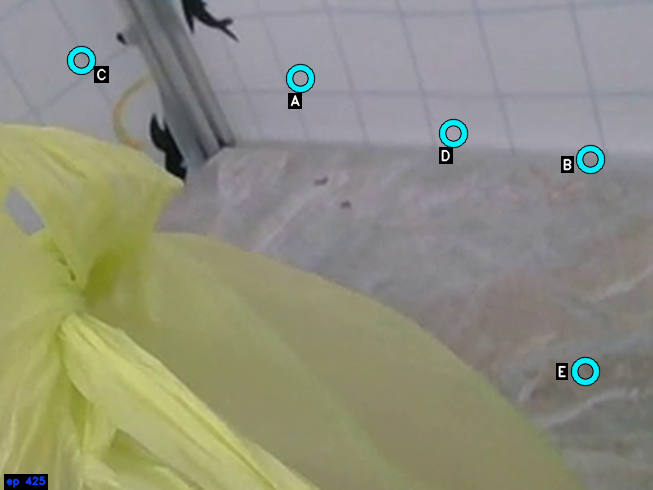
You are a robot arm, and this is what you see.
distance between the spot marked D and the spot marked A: 15.8cm
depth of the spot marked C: 84.6cm
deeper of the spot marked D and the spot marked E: the spot marked D
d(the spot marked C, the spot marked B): 46.2cm
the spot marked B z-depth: 68.1cm
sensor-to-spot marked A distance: 84.6cm
